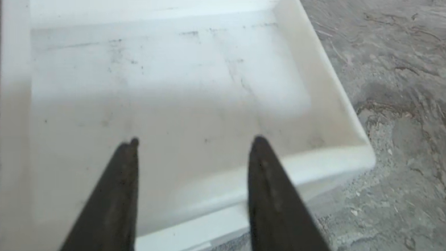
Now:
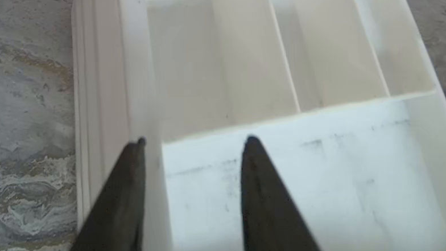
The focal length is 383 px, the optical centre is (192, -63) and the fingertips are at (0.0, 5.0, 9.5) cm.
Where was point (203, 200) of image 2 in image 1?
[90, 64]
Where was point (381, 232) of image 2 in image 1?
[248, 94]
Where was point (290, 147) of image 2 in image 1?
[170, 35]
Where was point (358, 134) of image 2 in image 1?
[231, 29]
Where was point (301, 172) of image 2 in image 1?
[179, 51]
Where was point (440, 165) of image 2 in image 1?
[302, 53]
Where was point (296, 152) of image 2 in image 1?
[174, 39]
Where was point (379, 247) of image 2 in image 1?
[246, 104]
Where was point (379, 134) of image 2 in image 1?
[250, 31]
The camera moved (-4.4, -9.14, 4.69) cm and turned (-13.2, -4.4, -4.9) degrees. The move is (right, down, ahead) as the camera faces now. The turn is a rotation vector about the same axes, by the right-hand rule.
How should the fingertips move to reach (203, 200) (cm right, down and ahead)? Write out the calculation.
In image 1: (90, 64)
Lens distortion: small
Without the rotation = (90, 64) rotated by (13.2, 4.4, 4.9) degrees = (119, -37)
Disparity in y = -37 - 200 = -237 px
Pixels from centre = -37 - (-63) = 26 px
Depth = (focal length * move down - pixels from centre * move ahead) / disparity = (383 * (-9.14) - 26 * 4.69) / (-237) = (-3500.62 - 121.94) / (-237) = -3622.56 / (-237) = 15.3 cm
Right of the camera ~ 0.5 cm
Down from the camera ~ 9.8 cm
From the fingertips = (right, down, depth) - fingertips = (0.5, 9.8, 15.3) - (0.0, 5.0, 9.5) = (0.5, 4.8, 5.8) cm
Would the fingertips close on that exact spot? no
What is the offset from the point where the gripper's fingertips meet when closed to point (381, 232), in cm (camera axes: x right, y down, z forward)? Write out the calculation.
In image 1: (248, 94)
Lens distortion: small
Without the rotation = (248, 94) rotated by (13.2, 4.4, 4.9) degrees = (265, 5)
Disparity in y = 5 - 232 = -227 px
Pixels from centre = 5 - (-63) = 68 px
Depth = (focal length * move down - pixels from centre * move ahead) / disparity = (383 * (-9.14) - 68 * 4.69) / (-227) = (-3500.62 - 318.92) / (-227) = -3819.54 / (-227) = 16.8 cm
Right of the camera ~ 8.3 cm
Down from the camera ~ 12.1 cm
From the fingertips = (right, down, depth) - fingertips = (8.3, 12.1, 16.8) - (0.0, 5.0, 9.5) = (8.3, 7.1, 7.3) cm
Would the fingertips close on that exact spot? no
